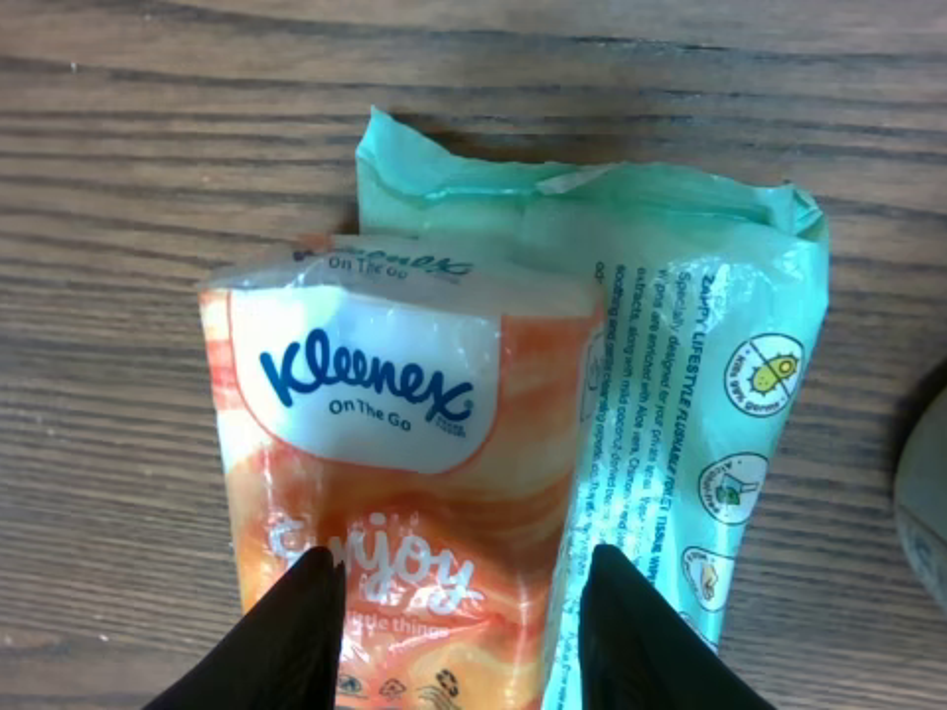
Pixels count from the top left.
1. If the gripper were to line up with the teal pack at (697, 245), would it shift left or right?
Going by the photo, right.
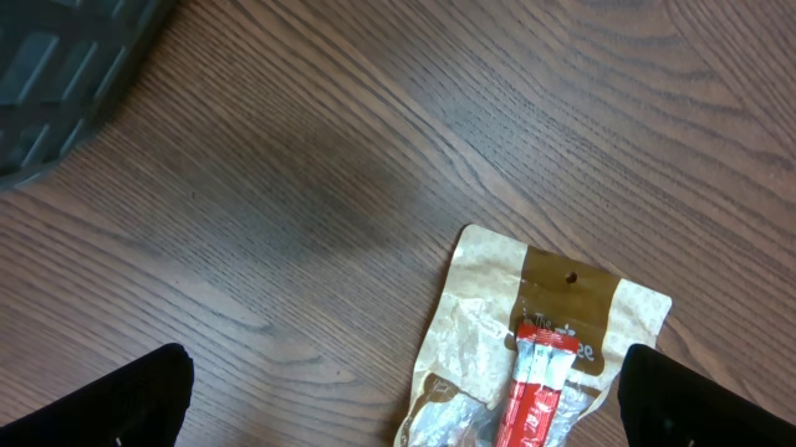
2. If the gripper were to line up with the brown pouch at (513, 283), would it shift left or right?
Going by the photo, right.
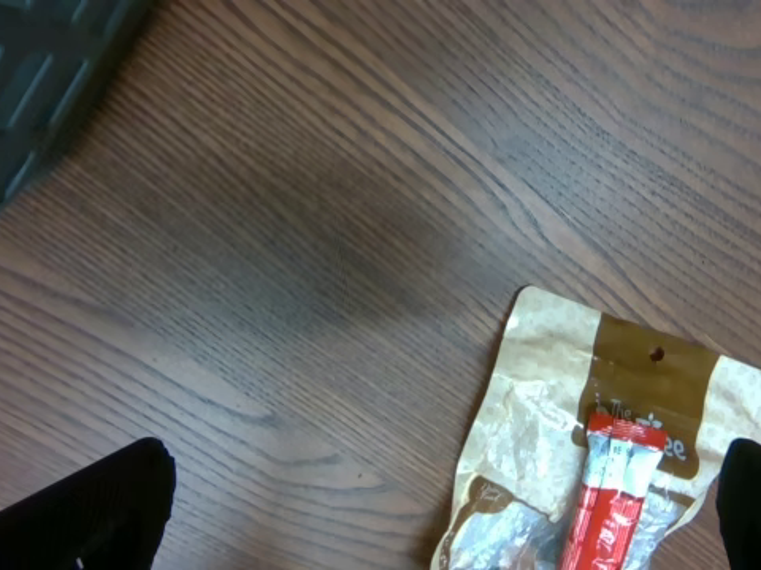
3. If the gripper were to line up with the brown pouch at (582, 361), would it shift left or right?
Going by the photo, right.
